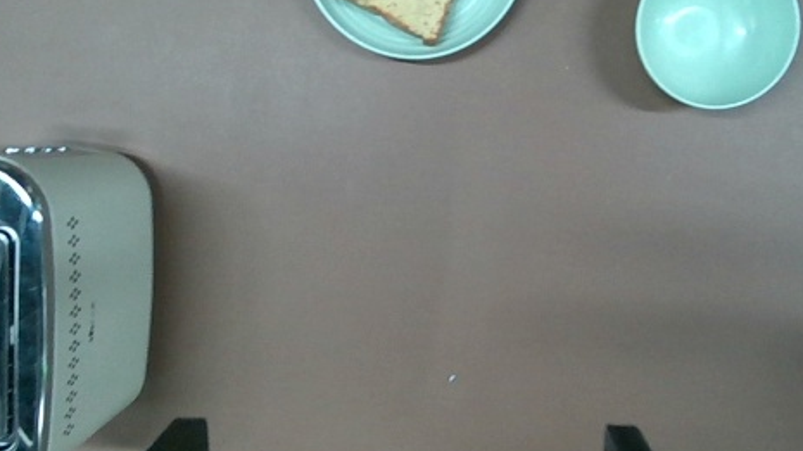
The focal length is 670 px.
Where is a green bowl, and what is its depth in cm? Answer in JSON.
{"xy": [717, 18], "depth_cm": 58.8}
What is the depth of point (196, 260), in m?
0.629
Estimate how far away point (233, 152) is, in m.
0.619
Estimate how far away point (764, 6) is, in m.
0.567
